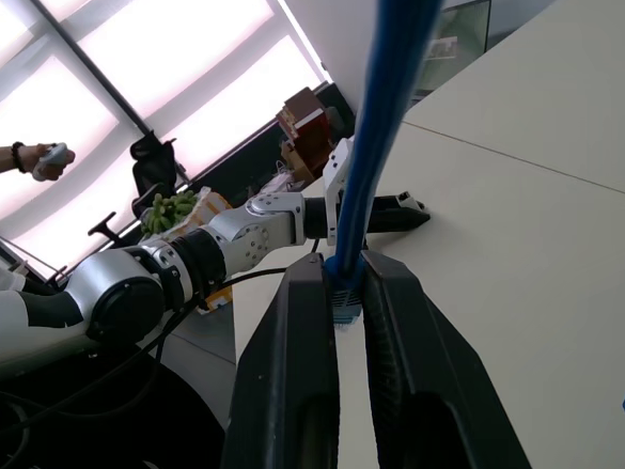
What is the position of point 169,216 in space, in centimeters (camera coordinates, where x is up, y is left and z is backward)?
(6.5, 51.8, -150.3)

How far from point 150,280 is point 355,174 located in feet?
1.02

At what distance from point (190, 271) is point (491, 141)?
39.8 cm

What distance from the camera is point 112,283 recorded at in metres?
0.32

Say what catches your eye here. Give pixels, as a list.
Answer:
- blue cable (389, 111)

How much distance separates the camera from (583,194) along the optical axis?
37.5 centimetres

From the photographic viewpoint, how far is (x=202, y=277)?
392 mm

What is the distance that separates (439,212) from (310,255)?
0.42m

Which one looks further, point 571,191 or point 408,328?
point 571,191

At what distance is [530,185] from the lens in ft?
1.40

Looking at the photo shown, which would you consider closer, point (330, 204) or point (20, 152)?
point (330, 204)

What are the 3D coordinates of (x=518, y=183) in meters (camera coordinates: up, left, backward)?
(0.053, -0.214, -0.440)

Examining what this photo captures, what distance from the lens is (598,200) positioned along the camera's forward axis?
0.36m

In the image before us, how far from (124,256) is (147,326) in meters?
0.06

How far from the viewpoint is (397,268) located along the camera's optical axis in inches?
3.28

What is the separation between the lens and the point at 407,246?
0.47 meters

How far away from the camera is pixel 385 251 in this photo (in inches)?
18.97
